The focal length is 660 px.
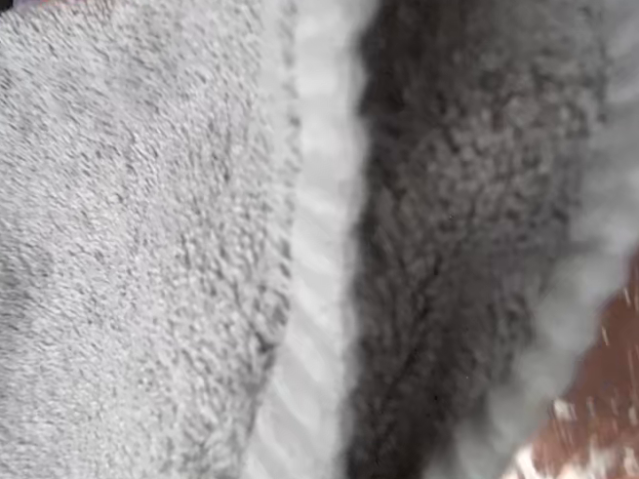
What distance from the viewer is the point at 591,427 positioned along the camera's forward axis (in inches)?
11.72

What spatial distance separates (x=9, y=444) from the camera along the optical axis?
0.549 ft

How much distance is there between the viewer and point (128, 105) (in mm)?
152

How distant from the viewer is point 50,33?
17.5 cm

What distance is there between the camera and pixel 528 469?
0.31 meters

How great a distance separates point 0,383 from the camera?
172mm

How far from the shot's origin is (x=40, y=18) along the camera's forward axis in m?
0.18

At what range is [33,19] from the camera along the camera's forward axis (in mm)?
181

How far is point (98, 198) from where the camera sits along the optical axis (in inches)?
6.19
